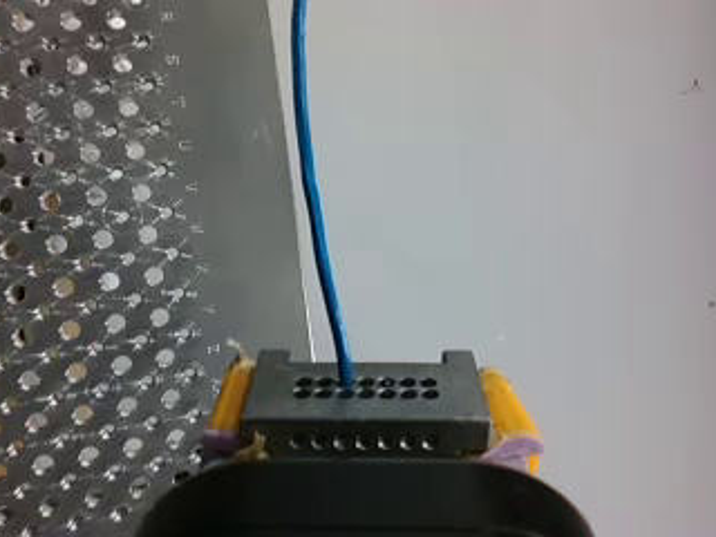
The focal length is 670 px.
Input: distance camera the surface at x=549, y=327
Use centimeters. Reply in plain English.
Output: In this image, the depth of the surface at x=549, y=327 is roughly 109.9 centimetres.
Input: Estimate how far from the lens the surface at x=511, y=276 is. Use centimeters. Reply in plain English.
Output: The distance from the camera to the surface at x=511, y=276 is 107.7 centimetres.
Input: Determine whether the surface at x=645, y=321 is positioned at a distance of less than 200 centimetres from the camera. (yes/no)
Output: Yes
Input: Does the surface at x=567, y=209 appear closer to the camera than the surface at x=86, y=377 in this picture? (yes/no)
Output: No
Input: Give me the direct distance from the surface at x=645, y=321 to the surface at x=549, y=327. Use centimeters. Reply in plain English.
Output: The 3D distance between the surface at x=645, y=321 and the surface at x=549, y=327 comes to 19.5 centimetres.
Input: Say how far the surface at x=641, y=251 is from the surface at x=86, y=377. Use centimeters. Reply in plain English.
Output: A string stretched from the surface at x=641, y=251 to the surface at x=86, y=377 would measure 104.5 centimetres.
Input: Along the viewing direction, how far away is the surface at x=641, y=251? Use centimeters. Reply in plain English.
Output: As far as I can tell, the surface at x=641, y=251 is 116.1 centimetres from the camera.
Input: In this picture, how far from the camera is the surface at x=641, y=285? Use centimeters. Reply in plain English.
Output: The camera depth at the surface at x=641, y=285 is 116.0 centimetres.
